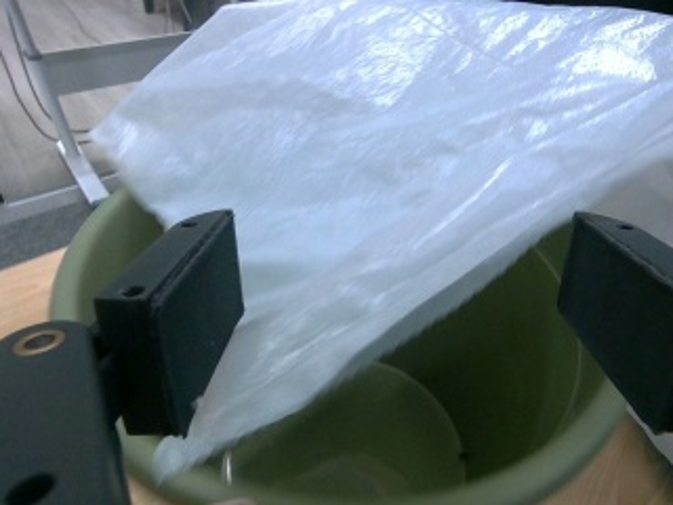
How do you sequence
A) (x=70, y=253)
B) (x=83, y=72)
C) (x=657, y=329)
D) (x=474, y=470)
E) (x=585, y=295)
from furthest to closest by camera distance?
1. (x=83, y=72)
2. (x=474, y=470)
3. (x=70, y=253)
4. (x=585, y=295)
5. (x=657, y=329)

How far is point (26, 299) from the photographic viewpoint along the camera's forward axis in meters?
0.43

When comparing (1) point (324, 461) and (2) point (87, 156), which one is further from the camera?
(2) point (87, 156)

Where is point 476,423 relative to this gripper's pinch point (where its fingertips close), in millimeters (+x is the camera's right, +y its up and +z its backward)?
(81, -121, -195)

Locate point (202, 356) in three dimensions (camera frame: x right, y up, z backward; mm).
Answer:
(-26, -20, -91)

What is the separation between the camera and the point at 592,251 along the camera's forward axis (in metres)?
0.09

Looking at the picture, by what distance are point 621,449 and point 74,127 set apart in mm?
2231

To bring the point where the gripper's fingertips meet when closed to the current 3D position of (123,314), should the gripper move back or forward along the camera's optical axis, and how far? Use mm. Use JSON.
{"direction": "back", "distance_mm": 33}

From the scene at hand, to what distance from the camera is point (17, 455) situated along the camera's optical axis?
5.2 cm

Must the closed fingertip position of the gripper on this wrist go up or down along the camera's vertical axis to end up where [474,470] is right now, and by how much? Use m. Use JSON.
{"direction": "down", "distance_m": 0.150}

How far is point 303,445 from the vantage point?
1.046 feet

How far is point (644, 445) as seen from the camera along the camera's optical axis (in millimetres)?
313

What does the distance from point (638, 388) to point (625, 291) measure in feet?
0.06

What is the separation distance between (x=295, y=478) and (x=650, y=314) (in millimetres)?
282

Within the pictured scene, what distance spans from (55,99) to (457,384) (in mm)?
1773

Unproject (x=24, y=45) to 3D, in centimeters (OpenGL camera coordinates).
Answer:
(-97.0, 64.8, -150.8)

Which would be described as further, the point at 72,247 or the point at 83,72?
the point at 83,72

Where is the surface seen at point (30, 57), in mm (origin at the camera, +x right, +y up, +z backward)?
(-963, 617, -1525)

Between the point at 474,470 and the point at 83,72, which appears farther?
the point at 83,72

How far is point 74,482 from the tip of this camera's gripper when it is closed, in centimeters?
7.6

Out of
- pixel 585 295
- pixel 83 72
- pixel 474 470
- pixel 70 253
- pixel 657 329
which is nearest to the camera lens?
pixel 657 329

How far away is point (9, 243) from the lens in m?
1.46

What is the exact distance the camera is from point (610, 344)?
8.3 cm

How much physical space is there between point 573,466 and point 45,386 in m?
0.13

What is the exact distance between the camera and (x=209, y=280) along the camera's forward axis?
0.305ft

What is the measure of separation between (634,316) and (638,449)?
31.6 cm

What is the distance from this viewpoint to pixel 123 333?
0.07 m
